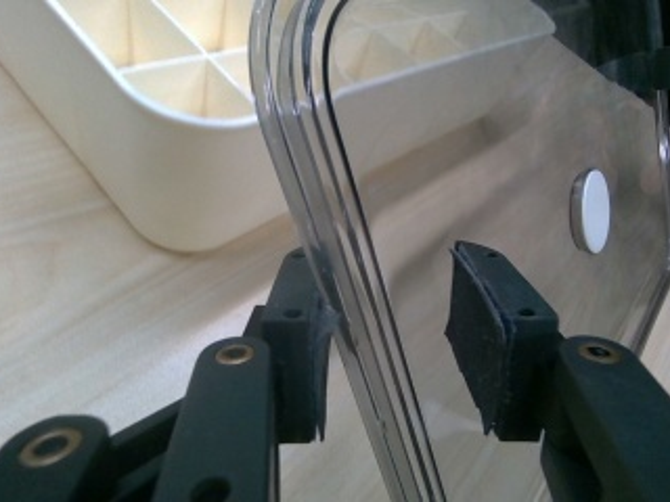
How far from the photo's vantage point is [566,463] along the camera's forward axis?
2.64 inches

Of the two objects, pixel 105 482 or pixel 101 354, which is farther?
pixel 101 354

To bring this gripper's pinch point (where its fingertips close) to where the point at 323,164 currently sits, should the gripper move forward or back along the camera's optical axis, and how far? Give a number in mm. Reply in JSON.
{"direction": "back", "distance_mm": 32}

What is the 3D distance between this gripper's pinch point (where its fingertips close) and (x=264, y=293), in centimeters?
9.2

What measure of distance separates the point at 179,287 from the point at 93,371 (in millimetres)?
43

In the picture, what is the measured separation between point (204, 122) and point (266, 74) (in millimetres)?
57

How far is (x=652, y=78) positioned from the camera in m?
0.274

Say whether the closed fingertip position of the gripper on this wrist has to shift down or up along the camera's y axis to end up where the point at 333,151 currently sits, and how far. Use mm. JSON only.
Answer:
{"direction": "up", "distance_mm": 24}

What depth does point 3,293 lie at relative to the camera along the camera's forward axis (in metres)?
0.159

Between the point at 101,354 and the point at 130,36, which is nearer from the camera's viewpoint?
the point at 101,354

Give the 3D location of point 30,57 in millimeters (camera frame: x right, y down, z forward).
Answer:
(-120, -76, 180)

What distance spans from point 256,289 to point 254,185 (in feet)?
0.154

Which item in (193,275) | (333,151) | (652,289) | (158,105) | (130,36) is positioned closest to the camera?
(333,151)

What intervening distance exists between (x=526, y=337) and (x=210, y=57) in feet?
0.581

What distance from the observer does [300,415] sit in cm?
7.7

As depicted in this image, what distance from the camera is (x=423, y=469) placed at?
0.091 metres

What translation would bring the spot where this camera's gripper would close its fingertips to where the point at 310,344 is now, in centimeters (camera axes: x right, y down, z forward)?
(-1.7, 0.9, -3.6)

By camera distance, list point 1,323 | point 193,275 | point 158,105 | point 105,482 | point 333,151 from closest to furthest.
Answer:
point 105,482 → point 333,151 → point 158,105 → point 1,323 → point 193,275

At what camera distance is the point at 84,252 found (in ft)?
0.584

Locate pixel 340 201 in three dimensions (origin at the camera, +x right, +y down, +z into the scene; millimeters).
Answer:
(1, -9, 82)

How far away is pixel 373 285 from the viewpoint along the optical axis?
3.34 inches

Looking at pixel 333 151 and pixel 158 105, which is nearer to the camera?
pixel 333 151

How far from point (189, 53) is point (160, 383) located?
14.2 cm

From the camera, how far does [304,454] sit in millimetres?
161

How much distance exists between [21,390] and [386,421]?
0.123 meters

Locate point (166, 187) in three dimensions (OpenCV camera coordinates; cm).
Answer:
(-5.7, -2.2, 15.3)

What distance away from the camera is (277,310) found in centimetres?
7.9
